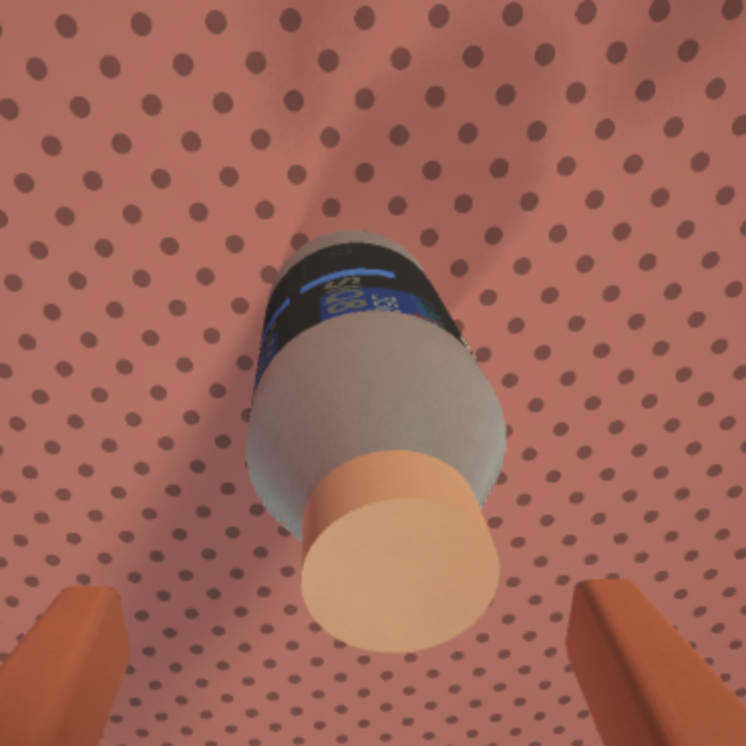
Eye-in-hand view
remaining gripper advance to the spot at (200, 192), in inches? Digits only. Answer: 4.7
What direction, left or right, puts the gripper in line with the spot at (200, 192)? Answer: left
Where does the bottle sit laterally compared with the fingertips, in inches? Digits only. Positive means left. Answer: -0.2
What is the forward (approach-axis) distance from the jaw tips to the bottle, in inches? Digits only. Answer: 0.7
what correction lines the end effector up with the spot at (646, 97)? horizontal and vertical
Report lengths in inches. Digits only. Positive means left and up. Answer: -3.3, 2.6
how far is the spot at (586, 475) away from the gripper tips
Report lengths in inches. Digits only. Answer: 6.5
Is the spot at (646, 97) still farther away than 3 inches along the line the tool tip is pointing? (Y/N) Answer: Y
